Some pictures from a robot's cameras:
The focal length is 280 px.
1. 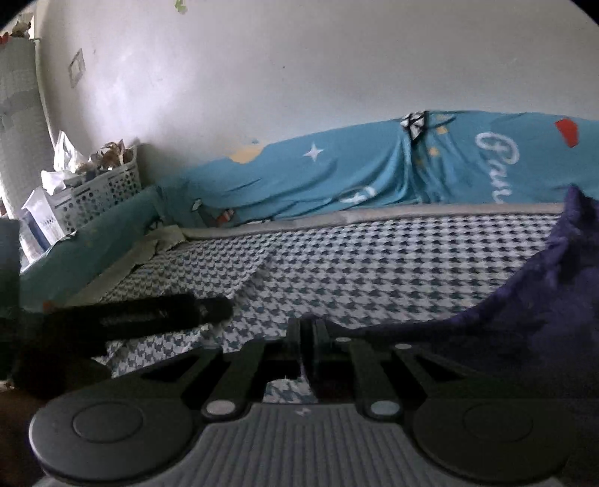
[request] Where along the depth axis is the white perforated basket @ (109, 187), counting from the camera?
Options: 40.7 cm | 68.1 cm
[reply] 68.1 cm
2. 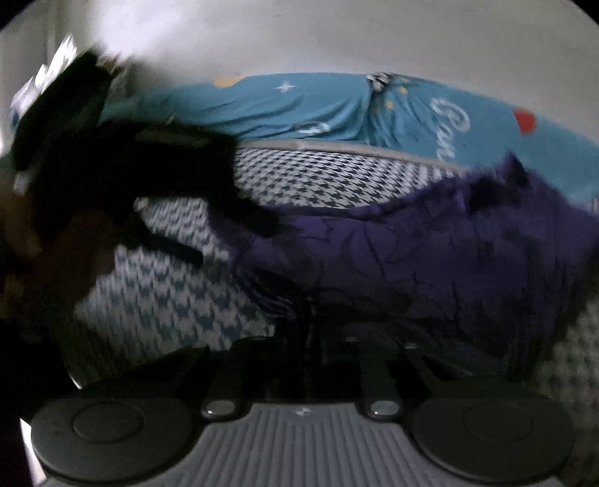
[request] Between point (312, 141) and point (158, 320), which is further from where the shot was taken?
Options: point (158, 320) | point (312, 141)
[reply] point (312, 141)
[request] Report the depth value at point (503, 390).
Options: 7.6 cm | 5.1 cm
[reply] 5.1 cm
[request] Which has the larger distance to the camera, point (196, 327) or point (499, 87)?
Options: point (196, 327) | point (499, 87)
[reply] point (499, 87)
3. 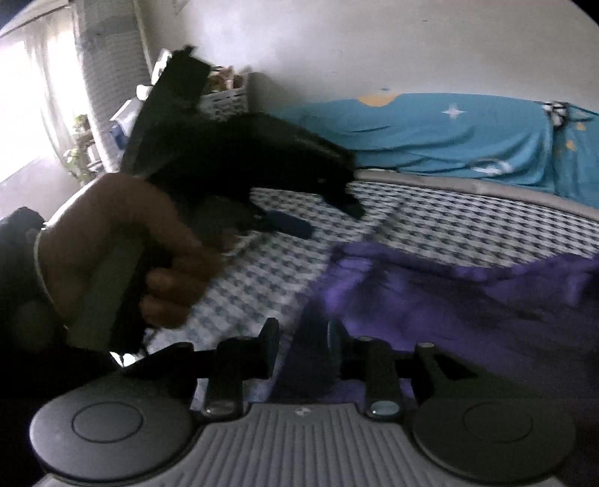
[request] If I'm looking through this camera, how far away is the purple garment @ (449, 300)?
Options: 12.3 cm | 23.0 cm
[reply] 23.0 cm
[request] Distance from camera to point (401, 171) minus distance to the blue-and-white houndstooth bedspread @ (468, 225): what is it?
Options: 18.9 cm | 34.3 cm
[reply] 18.9 cm
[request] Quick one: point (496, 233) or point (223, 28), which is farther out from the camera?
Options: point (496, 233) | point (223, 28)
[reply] point (223, 28)
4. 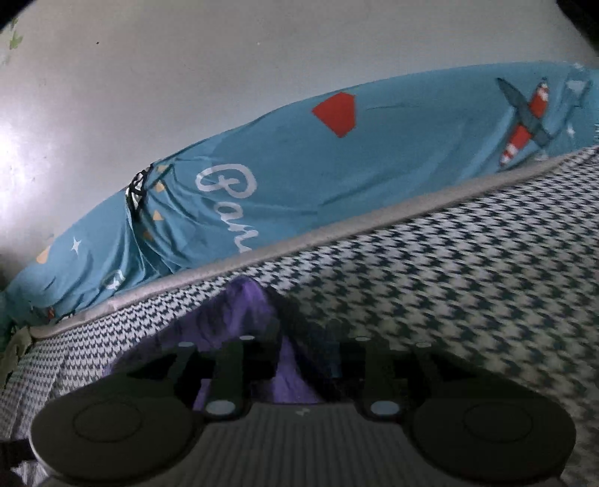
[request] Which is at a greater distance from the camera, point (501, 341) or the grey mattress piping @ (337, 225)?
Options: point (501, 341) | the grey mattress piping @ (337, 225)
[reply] the grey mattress piping @ (337, 225)
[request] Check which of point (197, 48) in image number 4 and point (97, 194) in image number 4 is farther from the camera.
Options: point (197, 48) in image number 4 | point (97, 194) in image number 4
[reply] point (97, 194) in image number 4
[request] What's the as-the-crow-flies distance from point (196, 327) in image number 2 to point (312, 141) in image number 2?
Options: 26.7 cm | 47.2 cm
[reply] 47.2 cm
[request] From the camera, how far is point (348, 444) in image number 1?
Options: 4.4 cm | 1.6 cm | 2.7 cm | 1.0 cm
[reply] 4.4 cm
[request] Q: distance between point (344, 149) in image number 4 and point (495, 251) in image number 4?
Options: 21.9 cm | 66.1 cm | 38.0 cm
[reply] 21.9 cm
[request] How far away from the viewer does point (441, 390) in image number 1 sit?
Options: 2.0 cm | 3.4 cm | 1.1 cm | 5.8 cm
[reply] 5.8 cm
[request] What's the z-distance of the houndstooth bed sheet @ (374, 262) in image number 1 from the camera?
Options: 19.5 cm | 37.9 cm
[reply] 37.9 cm
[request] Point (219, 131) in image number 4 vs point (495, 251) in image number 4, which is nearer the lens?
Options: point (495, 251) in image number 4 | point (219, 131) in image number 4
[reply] point (495, 251) in image number 4
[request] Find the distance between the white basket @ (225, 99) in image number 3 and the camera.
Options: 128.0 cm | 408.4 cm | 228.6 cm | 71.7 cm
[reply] 71.7 cm
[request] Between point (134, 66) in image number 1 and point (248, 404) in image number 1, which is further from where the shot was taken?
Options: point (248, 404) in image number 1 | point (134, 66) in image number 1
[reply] point (134, 66) in image number 1
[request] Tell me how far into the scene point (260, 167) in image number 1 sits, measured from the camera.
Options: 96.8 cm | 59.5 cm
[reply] 59.5 cm
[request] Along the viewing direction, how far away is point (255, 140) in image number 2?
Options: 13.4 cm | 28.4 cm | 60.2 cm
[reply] 60.2 cm
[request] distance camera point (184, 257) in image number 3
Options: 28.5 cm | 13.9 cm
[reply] 13.9 cm
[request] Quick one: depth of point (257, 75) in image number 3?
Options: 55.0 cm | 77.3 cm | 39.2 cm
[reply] 77.3 cm
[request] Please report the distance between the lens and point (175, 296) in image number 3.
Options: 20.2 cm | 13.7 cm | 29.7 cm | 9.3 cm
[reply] 13.7 cm
